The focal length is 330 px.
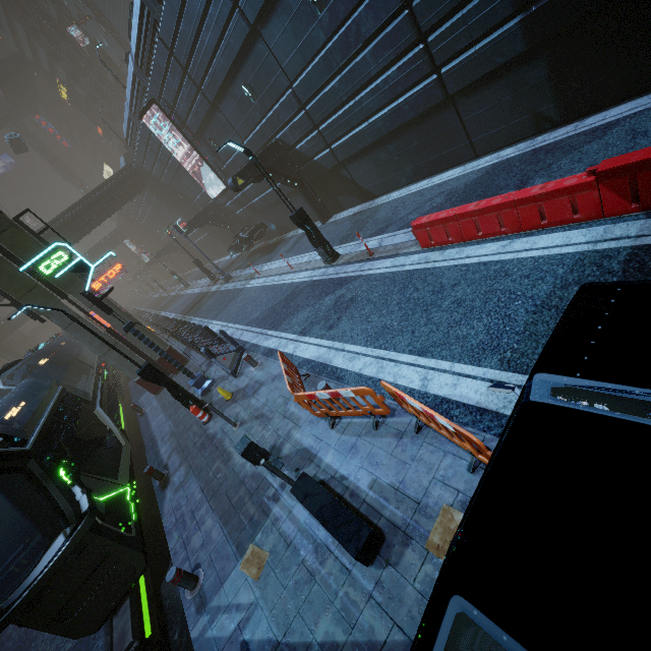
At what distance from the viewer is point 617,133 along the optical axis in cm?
759

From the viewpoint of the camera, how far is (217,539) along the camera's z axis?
6473mm

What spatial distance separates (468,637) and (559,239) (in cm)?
683

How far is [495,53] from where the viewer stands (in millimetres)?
9000

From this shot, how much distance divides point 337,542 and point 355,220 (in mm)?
13667

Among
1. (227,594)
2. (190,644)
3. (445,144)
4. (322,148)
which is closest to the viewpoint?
(227,594)

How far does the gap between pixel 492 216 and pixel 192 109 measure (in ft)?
64.3

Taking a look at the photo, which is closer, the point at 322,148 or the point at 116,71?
the point at 322,148

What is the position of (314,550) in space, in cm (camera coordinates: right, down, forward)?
(-16, 347, 501)

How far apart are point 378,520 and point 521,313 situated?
13.6 ft

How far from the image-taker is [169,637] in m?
6.85

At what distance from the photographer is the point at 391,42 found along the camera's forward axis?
33.9 ft

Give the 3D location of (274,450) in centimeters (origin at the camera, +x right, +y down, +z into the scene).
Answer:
(-116, 280, 732)

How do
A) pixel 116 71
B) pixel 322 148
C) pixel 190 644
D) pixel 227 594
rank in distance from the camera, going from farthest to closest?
pixel 116 71
pixel 322 148
pixel 190 644
pixel 227 594

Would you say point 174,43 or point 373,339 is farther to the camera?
point 174,43

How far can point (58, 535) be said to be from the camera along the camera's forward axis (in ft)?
21.7

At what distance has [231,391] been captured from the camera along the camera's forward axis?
1089 cm

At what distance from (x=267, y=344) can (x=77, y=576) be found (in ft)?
24.3

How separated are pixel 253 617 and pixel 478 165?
13369 mm

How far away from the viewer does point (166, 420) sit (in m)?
12.7

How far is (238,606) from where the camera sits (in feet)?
16.9

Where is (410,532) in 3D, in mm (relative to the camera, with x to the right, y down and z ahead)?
(1131, 2757, 4336)
